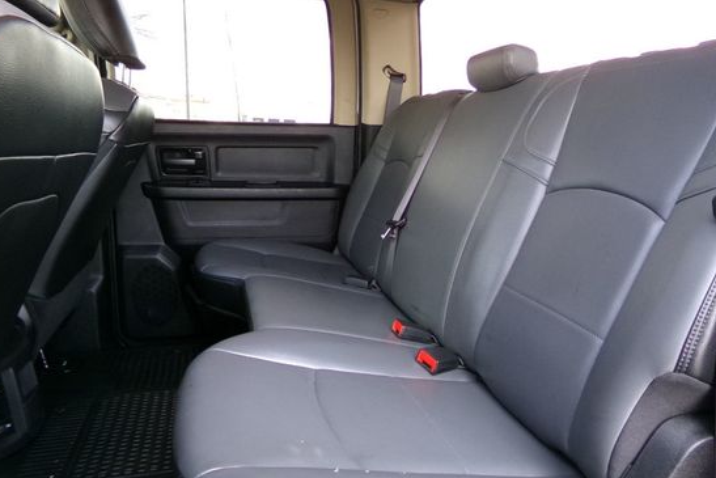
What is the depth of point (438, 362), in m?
0.932
